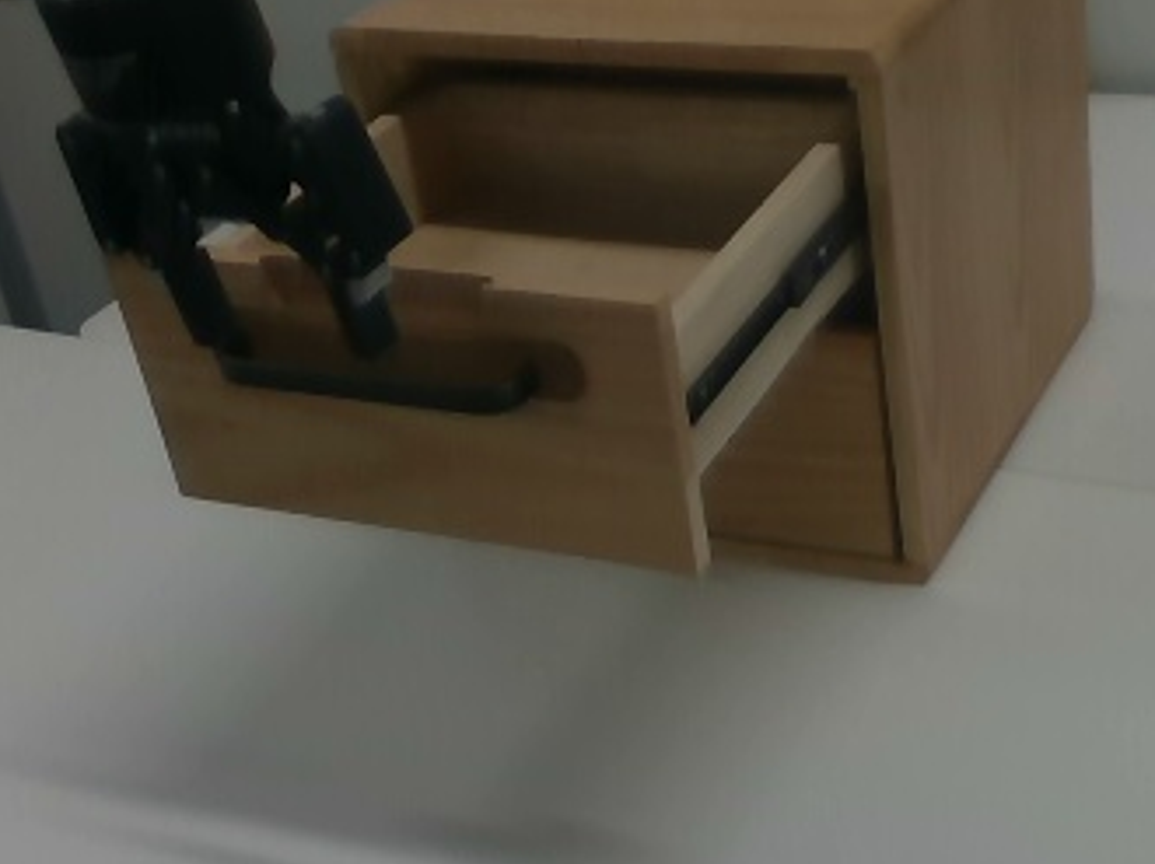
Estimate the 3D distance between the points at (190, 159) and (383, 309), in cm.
9.2
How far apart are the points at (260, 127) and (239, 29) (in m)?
0.036
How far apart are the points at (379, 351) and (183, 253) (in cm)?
10.2
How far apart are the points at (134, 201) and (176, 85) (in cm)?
12.2
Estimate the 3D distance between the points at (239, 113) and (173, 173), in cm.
4.6
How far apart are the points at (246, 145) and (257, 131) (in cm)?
0.8
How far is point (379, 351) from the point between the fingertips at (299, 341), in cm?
4.9
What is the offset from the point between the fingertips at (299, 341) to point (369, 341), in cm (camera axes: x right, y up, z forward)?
3.5, -0.3, -3.6
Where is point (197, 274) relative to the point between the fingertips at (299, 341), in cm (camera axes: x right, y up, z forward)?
-4.4, 2.8, 0.9
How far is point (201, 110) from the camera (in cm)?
77.6
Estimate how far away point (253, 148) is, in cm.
79.1
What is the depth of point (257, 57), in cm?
78.6
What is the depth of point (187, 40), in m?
0.763
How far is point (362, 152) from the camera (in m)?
0.789
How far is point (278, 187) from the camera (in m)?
0.811
